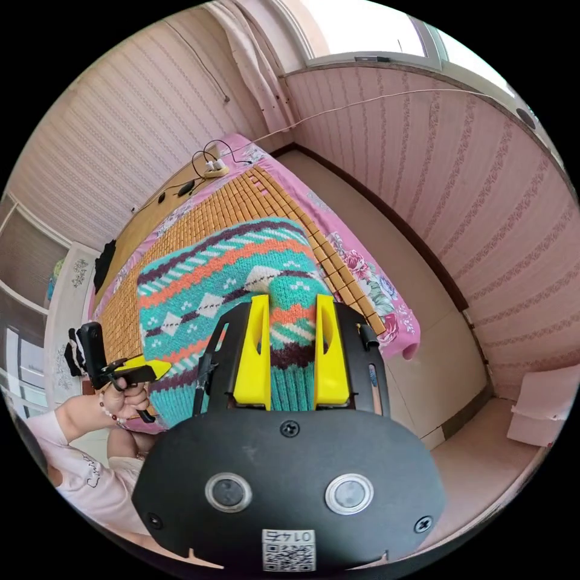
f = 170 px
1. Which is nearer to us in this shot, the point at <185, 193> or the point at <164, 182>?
point at <185, 193>
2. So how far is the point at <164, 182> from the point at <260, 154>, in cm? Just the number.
148.2
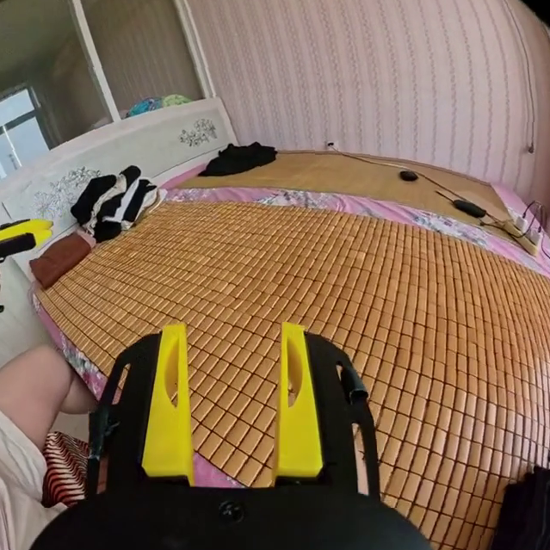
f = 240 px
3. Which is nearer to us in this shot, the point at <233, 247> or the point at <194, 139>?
point at <233, 247>
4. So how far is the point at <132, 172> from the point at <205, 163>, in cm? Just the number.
88.9
